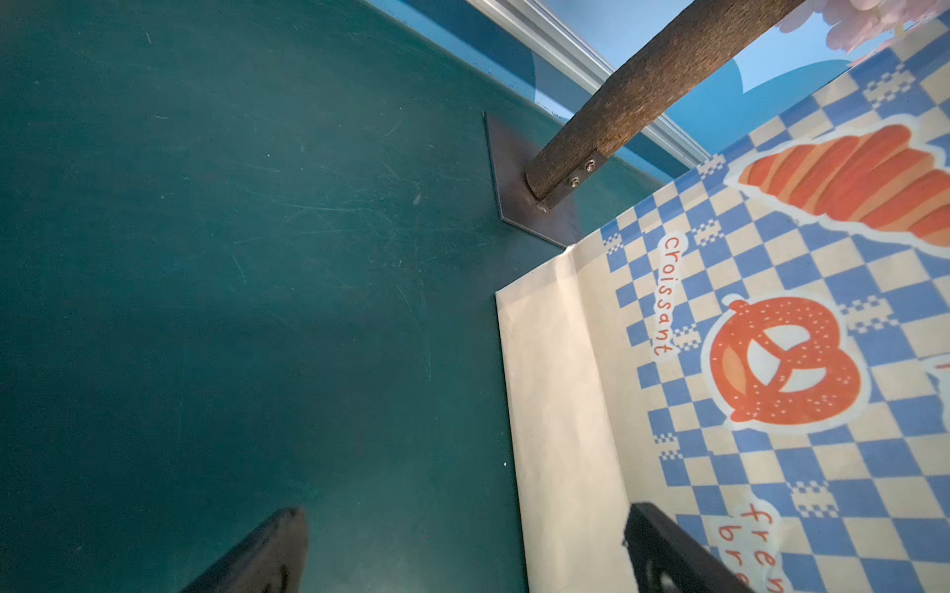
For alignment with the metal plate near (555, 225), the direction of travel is right.
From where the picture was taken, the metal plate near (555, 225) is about 0.37 m away.
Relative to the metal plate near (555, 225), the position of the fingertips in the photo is lower.
